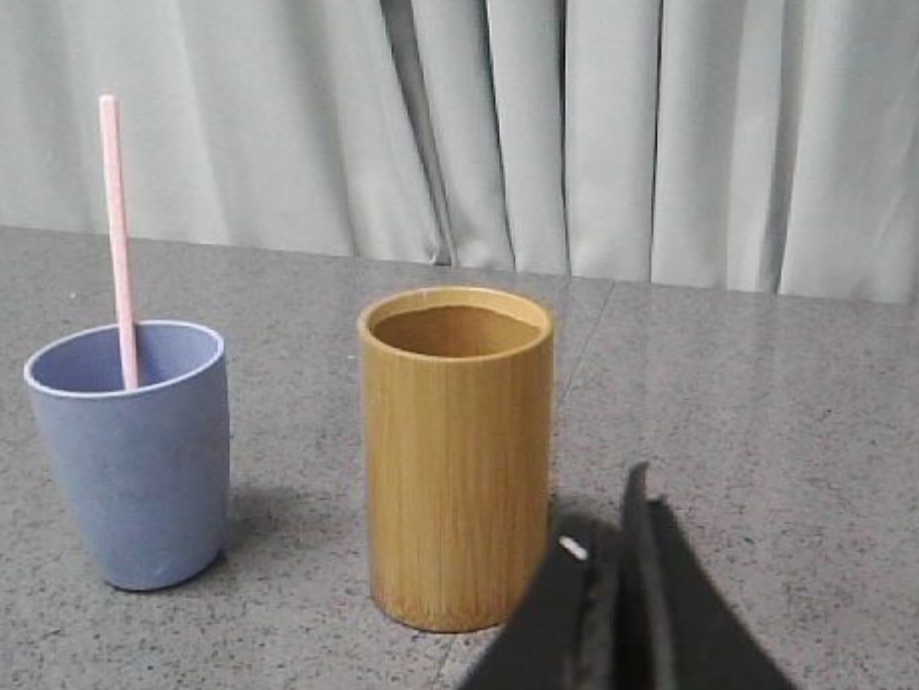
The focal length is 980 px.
The real width of the bamboo cylinder @ (x=440, y=505) is roughly 0.078 m.
The Euclidean distance from the bamboo cylinder @ (x=440, y=505) to the blue cup @ (x=138, y=459) measures 0.128 m.
Based on the photo, the length of the bamboo cylinder @ (x=440, y=505) is estimated at 0.151 m.
